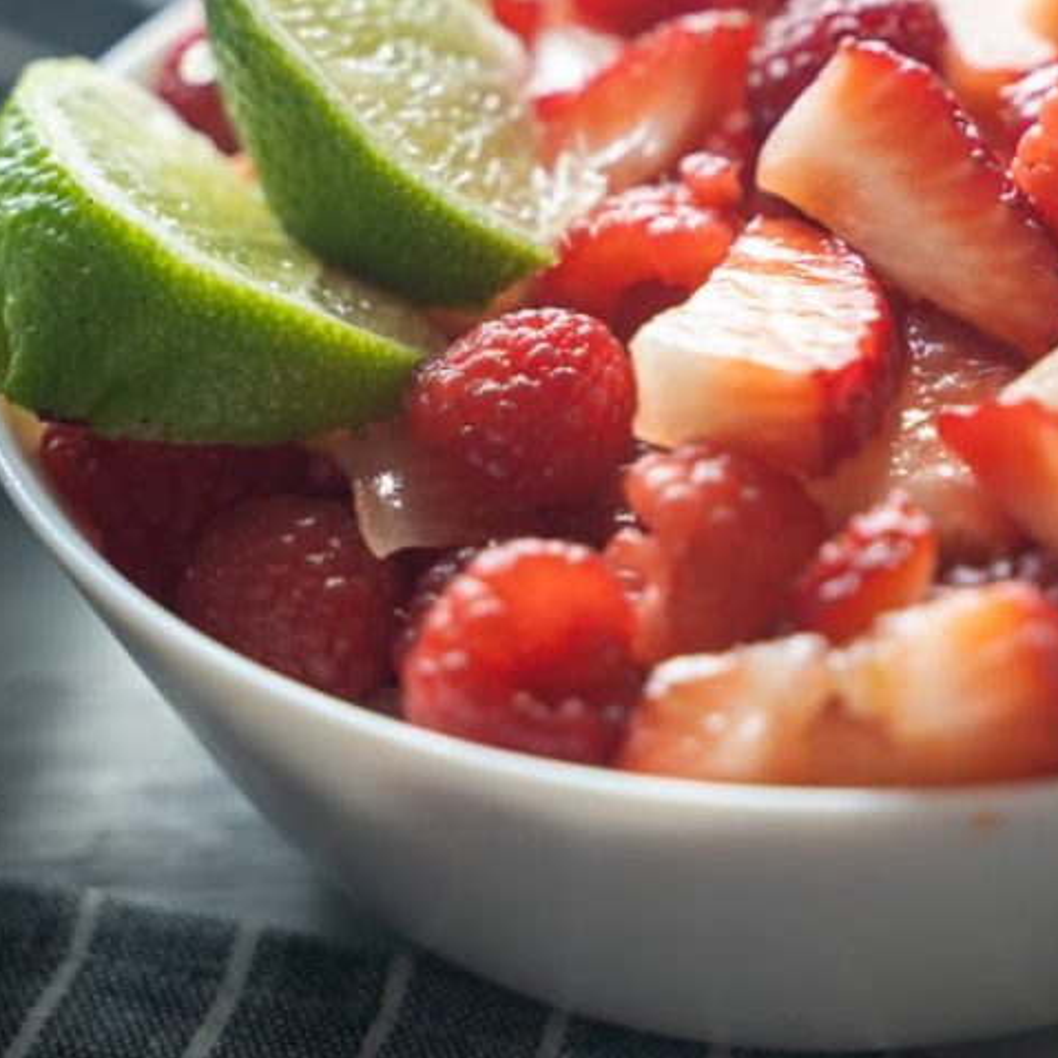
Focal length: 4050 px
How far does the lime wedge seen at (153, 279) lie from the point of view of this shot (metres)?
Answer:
0.374 m
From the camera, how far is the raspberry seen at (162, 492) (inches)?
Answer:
15.3 in
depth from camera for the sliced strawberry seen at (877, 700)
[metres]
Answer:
0.342 m
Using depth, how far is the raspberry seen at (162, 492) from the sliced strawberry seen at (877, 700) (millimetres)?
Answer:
83 mm
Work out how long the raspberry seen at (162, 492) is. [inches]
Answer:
1.0 in
